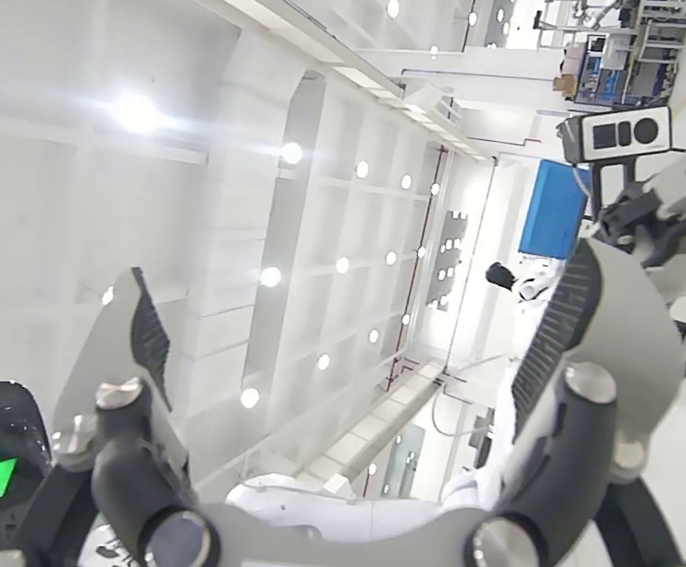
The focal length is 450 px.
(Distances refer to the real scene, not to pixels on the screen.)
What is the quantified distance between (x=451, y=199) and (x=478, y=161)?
0.69 meters

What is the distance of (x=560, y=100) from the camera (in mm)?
5325

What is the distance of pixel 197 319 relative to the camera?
426.7 centimetres

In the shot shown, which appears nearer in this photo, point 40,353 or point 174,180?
point 40,353

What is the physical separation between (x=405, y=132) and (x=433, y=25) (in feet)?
4.92

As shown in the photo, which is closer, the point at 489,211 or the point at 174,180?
the point at 174,180

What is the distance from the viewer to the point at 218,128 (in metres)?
4.01

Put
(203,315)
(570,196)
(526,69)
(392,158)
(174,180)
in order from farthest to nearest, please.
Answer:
(392,158)
(526,69)
(203,315)
(174,180)
(570,196)

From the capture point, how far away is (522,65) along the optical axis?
211.75 inches

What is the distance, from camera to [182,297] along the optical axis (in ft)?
14.07

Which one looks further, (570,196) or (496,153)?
(496,153)

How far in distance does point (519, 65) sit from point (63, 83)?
5046mm

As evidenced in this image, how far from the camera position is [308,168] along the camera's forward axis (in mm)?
4984

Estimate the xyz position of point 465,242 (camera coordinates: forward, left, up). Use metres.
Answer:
(6.934, -1.916, 0.641)

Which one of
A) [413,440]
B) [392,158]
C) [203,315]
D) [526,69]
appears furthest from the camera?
[413,440]

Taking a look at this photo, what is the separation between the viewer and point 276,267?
5.17 meters

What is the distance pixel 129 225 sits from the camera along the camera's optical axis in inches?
144.49

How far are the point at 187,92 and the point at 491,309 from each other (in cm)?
518.9

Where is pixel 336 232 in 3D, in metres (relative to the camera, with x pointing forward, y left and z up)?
(5.760, 0.061, 0.670)

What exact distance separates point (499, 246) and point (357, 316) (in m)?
2.37

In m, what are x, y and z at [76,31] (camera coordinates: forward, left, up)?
(3.024, 1.992, 1.886)

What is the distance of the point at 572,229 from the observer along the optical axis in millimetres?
2179

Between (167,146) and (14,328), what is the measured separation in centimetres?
190.9
